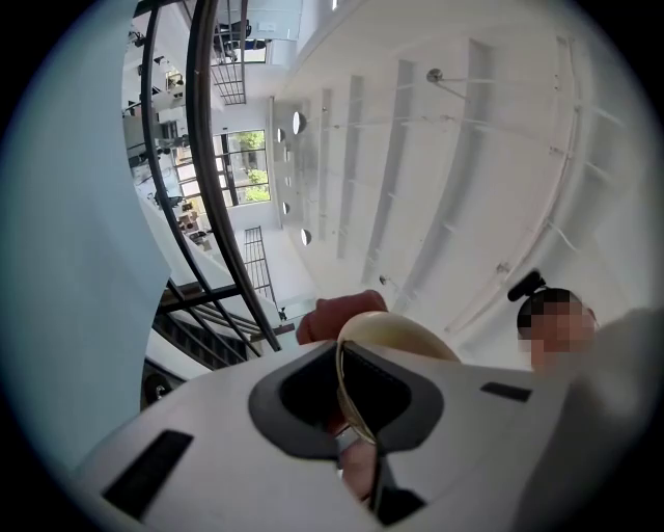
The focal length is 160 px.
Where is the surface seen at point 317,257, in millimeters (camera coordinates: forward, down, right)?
(5933, -279, -628)

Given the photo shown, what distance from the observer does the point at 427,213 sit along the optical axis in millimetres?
2446

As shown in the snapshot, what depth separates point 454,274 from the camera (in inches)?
87.43

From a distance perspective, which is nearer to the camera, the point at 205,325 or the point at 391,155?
the point at 205,325

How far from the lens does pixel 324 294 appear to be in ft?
15.86

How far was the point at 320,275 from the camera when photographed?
17.454 ft

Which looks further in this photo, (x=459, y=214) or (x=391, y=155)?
(x=391, y=155)

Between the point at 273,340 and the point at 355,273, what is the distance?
4.26m

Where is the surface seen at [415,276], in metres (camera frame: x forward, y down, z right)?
(2.987, 0.255, 1.656)

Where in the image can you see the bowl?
(398, 336)

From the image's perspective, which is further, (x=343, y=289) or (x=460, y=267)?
(x=343, y=289)

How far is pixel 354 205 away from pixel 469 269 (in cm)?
340.7

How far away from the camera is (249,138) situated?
5.08 meters

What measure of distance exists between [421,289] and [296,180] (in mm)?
6310

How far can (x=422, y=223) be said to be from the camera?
2.60 m

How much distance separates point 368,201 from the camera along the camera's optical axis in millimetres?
3845

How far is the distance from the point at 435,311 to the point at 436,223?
65.17 inches

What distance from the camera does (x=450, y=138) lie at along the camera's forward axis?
1.55m
